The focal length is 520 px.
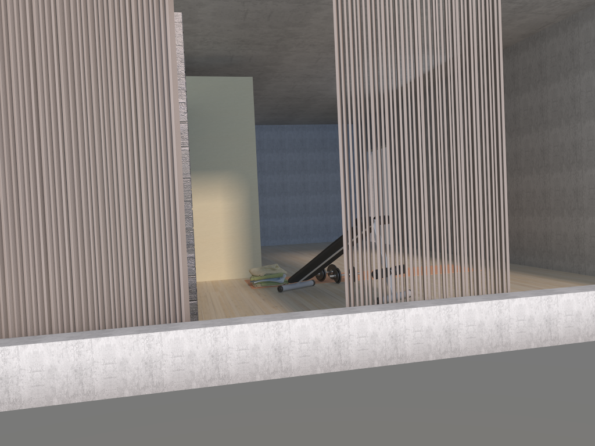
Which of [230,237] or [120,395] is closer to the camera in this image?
[120,395]

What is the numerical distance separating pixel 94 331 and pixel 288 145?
31.4ft

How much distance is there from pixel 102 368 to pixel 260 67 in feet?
17.2

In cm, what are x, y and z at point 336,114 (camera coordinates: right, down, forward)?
(81, -228, 1079)

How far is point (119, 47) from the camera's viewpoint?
275cm

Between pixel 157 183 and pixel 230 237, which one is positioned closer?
pixel 157 183

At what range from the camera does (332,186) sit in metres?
12.2

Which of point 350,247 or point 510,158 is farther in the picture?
point 510,158

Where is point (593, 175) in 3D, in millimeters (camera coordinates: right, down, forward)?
(3046, -487, 5301)

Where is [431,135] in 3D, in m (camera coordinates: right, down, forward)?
(2.25, -1.47, 8.65)

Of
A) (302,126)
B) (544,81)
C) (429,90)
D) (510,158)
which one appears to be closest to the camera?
(544,81)

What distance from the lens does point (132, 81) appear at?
2765 mm

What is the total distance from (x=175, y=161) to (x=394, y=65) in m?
1.41

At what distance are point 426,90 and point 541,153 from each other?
3.57 m

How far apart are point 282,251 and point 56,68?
25.3 feet

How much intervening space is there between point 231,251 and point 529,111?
13.1ft

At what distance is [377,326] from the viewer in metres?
2.88

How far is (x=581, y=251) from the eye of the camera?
18.1 ft

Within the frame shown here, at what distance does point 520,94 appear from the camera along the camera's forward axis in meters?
6.35

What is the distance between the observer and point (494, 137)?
3.25 m

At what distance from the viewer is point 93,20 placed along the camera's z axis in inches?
108

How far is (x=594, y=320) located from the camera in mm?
3192

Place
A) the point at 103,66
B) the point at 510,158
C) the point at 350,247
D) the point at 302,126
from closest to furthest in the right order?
the point at 103,66, the point at 350,247, the point at 510,158, the point at 302,126
